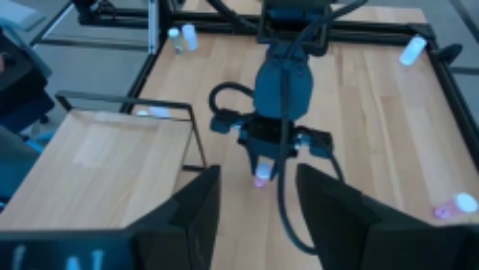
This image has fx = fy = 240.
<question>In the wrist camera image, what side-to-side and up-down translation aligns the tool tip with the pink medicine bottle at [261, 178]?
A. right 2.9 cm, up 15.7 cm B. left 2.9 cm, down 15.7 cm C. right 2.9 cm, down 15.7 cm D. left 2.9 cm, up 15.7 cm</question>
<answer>C. right 2.9 cm, down 15.7 cm</answer>
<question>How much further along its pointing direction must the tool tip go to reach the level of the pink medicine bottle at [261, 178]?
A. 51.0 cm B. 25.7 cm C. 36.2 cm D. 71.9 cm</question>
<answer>B. 25.7 cm</answer>
